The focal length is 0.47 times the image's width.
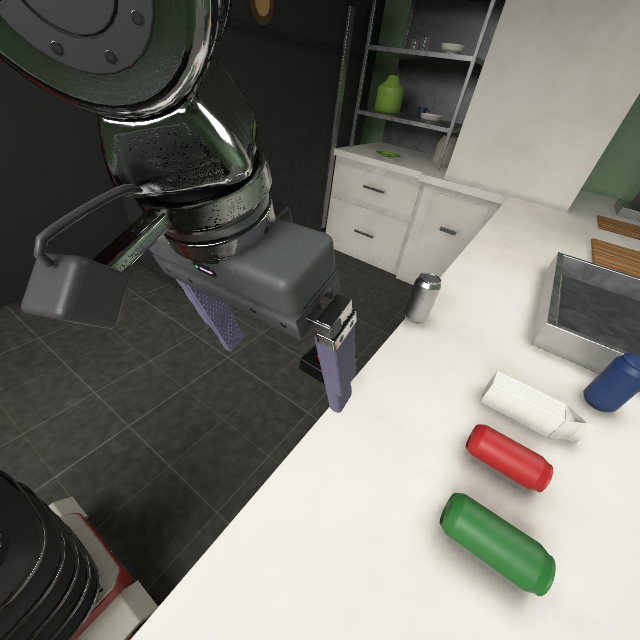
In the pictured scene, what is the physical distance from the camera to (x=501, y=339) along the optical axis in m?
0.848

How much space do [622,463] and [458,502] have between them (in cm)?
40.4

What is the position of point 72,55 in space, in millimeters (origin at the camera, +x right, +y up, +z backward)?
(-74, 79, -94)

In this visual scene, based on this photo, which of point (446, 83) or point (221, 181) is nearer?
point (221, 181)

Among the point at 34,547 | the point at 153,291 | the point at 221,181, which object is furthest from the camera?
the point at 153,291

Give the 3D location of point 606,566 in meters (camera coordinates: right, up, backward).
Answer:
(0.411, -0.354, -0.451)

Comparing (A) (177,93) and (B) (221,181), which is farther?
(B) (221,181)

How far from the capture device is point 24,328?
1.861 meters

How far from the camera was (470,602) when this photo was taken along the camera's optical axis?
0.400 meters

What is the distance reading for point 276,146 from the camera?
219.8 centimetres

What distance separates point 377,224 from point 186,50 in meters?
2.881

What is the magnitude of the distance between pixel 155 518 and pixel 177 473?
0.173 m

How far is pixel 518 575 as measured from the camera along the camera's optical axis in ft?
1.289

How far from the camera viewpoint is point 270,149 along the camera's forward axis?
2165 mm

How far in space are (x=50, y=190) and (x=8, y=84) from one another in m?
0.523

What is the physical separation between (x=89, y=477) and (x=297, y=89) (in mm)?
2487

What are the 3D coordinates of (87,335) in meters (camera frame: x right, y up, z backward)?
(-1.391, -0.093, -1.880)

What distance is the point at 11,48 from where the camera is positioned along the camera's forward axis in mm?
93

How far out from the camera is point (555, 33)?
1687 millimetres

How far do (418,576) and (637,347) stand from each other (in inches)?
36.16

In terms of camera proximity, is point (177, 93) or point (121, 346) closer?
point (177, 93)

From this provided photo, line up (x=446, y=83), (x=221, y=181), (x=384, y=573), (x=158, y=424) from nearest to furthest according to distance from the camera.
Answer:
1. (x=221, y=181)
2. (x=384, y=573)
3. (x=158, y=424)
4. (x=446, y=83)

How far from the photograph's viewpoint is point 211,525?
120.1 centimetres
